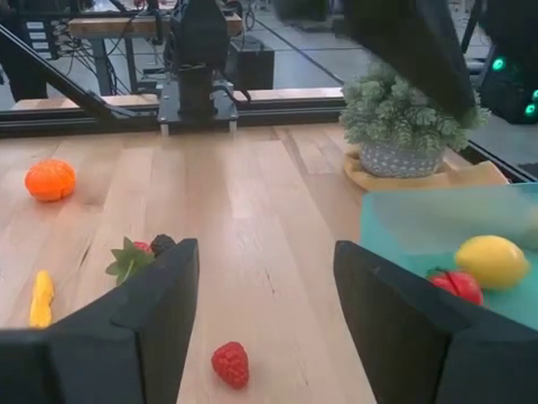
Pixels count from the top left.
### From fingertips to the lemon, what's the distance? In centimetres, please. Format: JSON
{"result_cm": 26.9}

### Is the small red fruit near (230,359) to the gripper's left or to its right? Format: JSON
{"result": "left"}

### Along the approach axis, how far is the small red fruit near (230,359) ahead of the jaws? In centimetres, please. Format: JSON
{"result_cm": 8.5}

